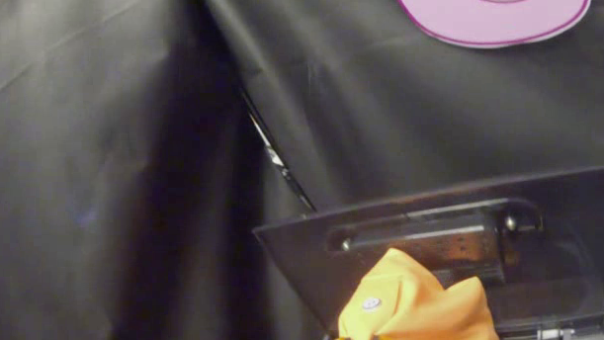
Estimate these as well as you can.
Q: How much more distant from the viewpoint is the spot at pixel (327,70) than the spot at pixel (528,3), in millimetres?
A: 161 millimetres.
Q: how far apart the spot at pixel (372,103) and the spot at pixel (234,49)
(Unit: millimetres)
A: 202 millimetres.
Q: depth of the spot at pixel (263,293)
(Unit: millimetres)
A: 438 millimetres.
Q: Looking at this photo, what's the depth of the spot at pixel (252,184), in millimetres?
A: 447 millimetres.
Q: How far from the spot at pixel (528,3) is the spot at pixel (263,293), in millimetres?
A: 534 millimetres.
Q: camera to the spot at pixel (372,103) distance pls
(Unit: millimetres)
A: 384 millimetres.
